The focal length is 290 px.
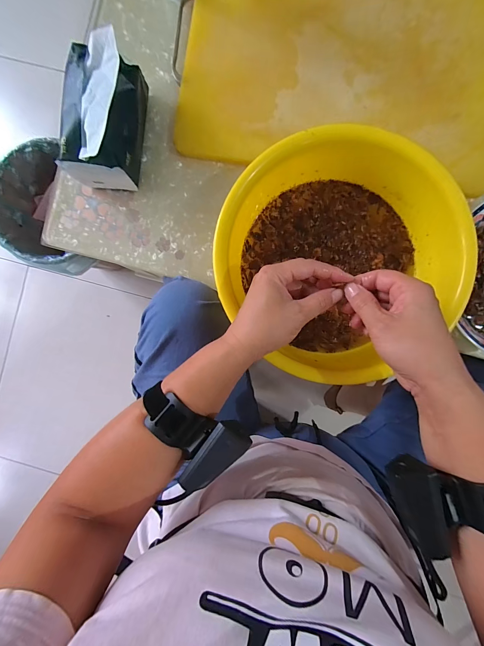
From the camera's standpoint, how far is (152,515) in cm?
38.7

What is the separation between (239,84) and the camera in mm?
400

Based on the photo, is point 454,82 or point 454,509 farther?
point 454,82

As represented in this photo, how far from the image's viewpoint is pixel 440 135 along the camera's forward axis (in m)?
0.387

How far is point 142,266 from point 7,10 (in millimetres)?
1802

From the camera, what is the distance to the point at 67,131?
14.08 inches

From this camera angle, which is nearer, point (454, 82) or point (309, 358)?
point (309, 358)

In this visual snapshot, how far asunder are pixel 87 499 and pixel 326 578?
18.7 centimetres

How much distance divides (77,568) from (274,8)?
0.657 metres

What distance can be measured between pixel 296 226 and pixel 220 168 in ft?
0.482

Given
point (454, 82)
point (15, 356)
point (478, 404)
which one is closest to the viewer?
point (478, 404)

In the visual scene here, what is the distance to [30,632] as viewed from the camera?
162 mm

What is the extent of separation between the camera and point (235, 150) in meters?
0.410

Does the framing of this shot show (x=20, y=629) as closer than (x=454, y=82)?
Yes

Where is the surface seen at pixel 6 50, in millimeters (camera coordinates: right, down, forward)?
(-1091, -1262, 1322)

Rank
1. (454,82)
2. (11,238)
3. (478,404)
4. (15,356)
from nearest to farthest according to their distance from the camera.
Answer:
(478,404)
(454,82)
(11,238)
(15,356)

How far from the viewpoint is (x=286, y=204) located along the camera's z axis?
1.257 feet

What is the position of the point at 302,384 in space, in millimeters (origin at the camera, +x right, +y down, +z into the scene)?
(185, 187, 866)

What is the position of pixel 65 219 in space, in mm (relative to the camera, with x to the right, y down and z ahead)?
(-265, -154, 428)

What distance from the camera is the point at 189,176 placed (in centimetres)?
42.2

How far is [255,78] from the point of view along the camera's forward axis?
398 millimetres

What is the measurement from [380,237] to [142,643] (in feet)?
1.415

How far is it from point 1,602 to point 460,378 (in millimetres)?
335
